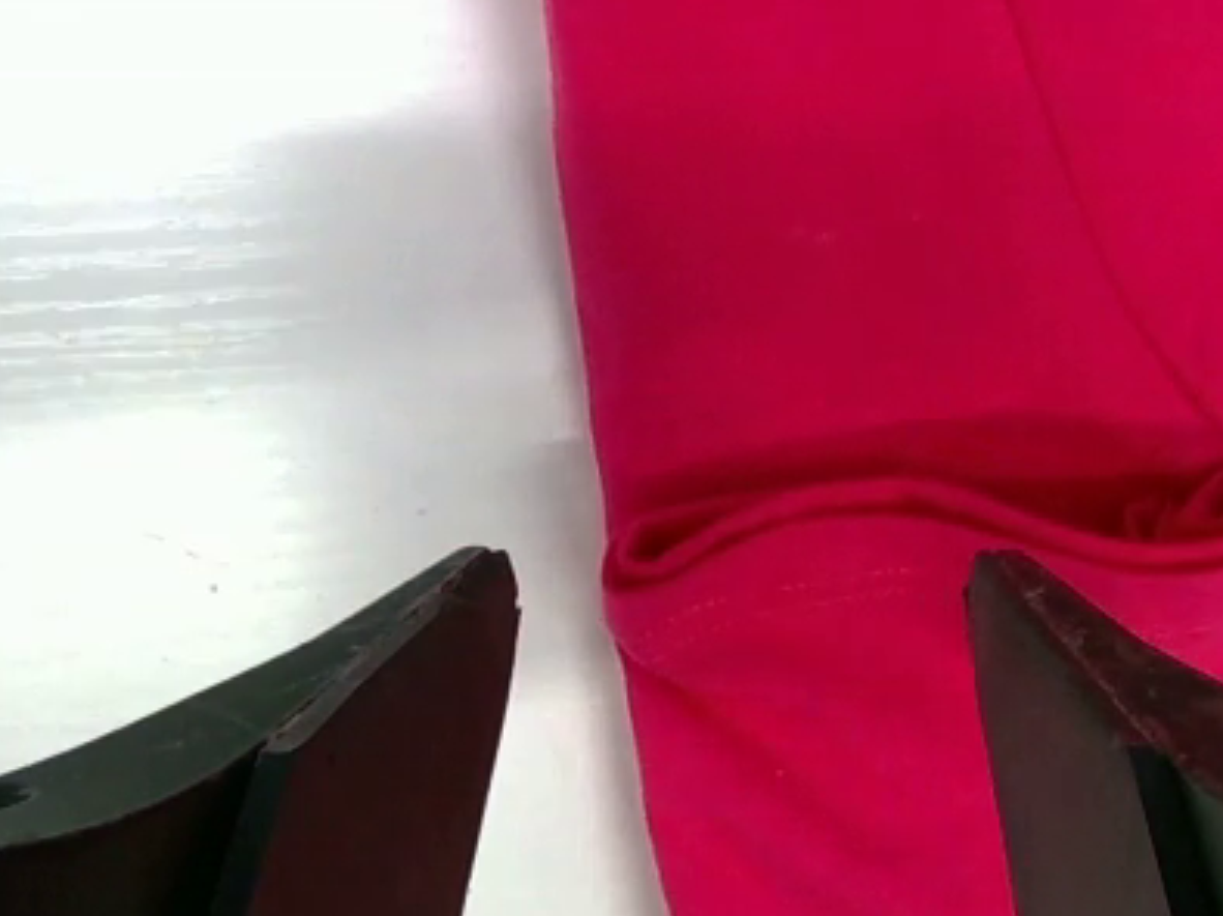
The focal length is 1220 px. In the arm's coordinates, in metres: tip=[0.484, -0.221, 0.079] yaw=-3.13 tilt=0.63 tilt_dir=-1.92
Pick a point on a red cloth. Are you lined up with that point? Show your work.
Red cloth: pixel (1165, 125)
Where the gripper would land if lowered vertically: (673, 452)
Error right in the image ~ 0.081 m
Error up in the image ~ 0.049 m
Image right, in the arm's axes = (cos(yaw), sin(yaw)) = (cos(-3.13), sin(-3.13)) = (-1.000, -0.012)
Image up, in the arm's axes = (-sin(yaw), cos(yaw)) = (0.012, -1.000)
Move = error right * image right + error up * image up = 0.081 * (-1.000, -0.012) + 0.049 * (0.012, -1.000) = (-0.080, -0.050) m
Target = tip + move = (0.484, -0.221) + (-0.080, -0.050) = (0.404, -0.271) m
Distance to move = sqrt((-0.080)**2 + (-0.050)**2) = 0.094 m
Lined up (within 0.02 m)? 0.094 >= 0.02, so no
